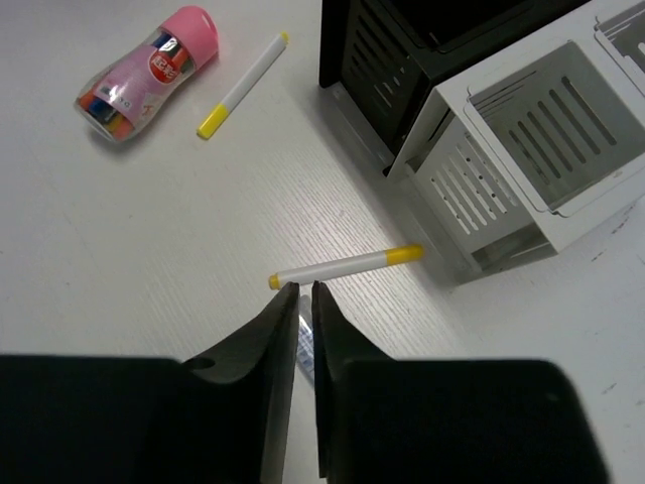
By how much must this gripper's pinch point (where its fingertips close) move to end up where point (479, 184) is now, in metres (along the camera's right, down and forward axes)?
(0.101, -0.055, 0.089)

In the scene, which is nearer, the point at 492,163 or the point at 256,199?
the point at 492,163

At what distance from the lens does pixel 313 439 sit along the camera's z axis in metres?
0.288

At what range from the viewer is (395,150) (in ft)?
1.082

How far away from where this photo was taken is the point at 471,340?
308 mm

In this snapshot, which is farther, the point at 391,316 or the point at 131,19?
the point at 131,19

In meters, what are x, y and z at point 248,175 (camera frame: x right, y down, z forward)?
(-0.063, -0.061, 0.333)

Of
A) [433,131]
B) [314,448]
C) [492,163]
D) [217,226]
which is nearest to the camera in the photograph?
[492,163]

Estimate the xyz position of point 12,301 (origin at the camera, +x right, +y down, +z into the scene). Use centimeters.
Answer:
(-24.1, 4.2, 30.3)

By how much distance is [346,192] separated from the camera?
333 mm

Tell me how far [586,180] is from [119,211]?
347 millimetres

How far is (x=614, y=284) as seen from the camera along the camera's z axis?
323 mm

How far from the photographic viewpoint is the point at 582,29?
0.222 metres

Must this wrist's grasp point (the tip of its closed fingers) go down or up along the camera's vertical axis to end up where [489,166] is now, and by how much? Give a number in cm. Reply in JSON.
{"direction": "up", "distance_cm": 6.2}

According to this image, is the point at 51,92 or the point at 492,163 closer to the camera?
the point at 492,163

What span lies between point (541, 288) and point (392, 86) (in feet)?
0.661

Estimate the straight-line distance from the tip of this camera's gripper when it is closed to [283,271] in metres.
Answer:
0.164

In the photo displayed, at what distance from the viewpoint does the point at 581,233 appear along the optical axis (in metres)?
0.196

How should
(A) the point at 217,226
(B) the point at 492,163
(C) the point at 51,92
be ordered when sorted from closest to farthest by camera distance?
(B) the point at 492,163 → (A) the point at 217,226 → (C) the point at 51,92

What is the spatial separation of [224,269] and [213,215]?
0.047m

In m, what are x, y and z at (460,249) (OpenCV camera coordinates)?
(0.111, 0.001, 0.320)

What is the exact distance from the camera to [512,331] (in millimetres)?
311

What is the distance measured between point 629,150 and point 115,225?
0.359m

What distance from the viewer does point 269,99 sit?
35.0 centimetres

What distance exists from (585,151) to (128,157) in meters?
0.343

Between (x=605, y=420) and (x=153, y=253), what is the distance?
0.374m

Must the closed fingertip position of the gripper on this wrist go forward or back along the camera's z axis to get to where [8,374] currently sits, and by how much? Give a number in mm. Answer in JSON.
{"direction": "back", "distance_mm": 116}
